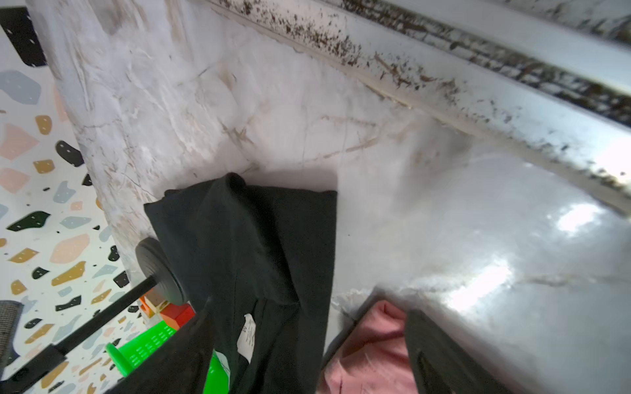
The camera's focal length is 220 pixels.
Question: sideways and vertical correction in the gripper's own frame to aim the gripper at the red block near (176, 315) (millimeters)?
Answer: left 220 / down 234

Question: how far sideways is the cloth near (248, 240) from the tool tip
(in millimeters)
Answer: left 47

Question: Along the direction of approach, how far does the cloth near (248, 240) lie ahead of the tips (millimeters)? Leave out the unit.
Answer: 70

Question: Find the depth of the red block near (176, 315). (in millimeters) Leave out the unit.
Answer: 358

